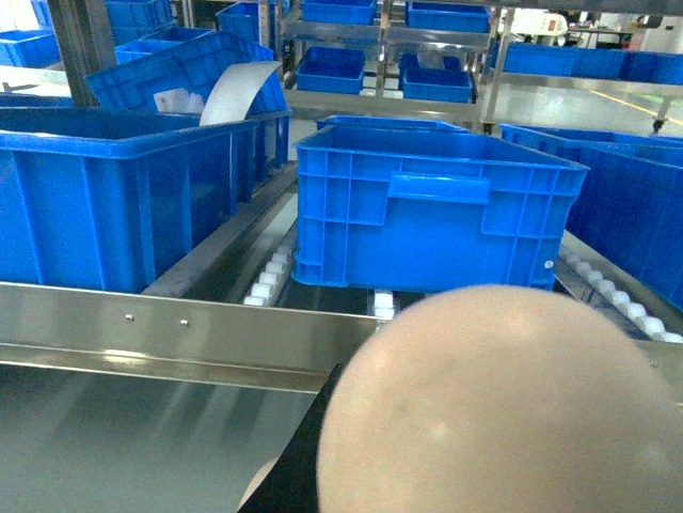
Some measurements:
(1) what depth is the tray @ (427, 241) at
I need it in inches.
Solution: 19.3 in
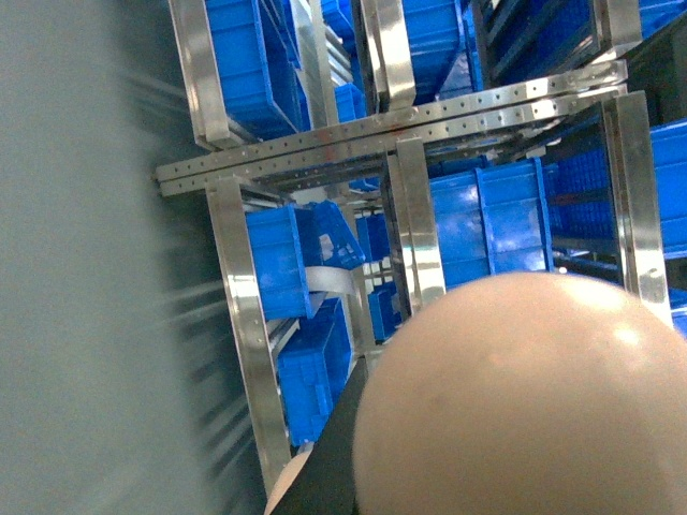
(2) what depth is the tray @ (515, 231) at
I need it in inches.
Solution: 46.4 in
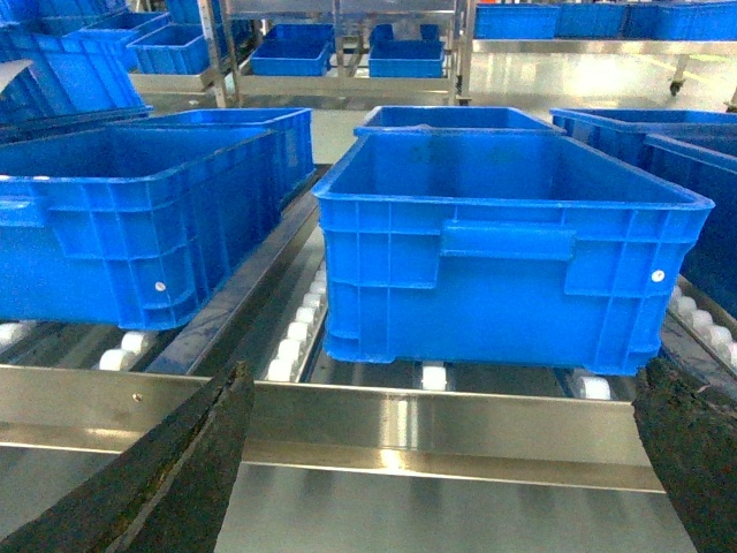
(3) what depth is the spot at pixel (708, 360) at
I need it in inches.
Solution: 16.8 in
